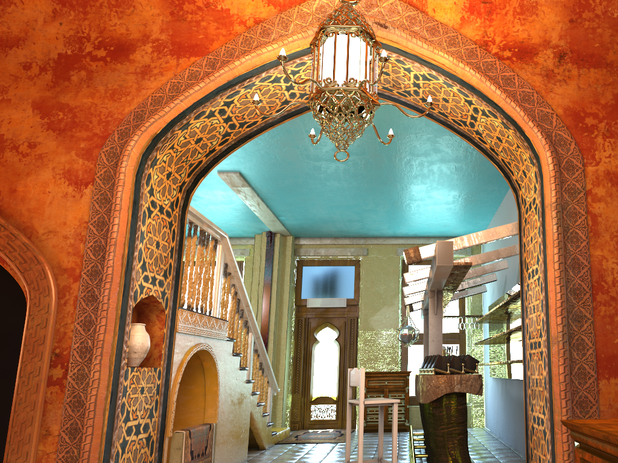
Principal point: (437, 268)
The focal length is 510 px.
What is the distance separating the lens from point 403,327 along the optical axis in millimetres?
8927

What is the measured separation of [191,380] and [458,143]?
15.4 ft

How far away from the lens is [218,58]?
462cm

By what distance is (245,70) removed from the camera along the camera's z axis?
15.2ft

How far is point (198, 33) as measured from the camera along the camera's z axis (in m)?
4.67

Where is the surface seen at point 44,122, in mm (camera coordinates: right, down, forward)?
(-3376, -1266, 4444)

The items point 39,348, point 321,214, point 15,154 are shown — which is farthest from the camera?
point 321,214

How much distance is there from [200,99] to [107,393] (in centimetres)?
262

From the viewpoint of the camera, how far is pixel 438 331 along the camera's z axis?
266 inches

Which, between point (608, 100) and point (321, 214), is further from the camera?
point (321, 214)

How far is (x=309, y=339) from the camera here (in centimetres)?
1206

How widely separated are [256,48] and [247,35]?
160 mm

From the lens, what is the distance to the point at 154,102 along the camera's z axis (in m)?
4.51

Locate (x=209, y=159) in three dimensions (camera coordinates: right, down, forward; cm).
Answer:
(-239, -115, 544)

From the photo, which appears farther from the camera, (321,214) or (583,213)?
(321,214)

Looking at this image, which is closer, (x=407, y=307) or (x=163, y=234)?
(x=163, y=234)

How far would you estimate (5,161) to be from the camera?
4359 millimetres

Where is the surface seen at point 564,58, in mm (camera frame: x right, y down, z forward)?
(1196, -1960, 4803)

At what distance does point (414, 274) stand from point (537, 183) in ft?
8.43

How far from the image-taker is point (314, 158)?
25.4 feet

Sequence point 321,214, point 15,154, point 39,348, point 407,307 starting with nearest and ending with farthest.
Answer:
point 39,348 < point 15,154 < point 407,307 < point 321,214

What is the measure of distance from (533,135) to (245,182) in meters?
5.62

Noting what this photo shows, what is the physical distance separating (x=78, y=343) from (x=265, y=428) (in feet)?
16.7
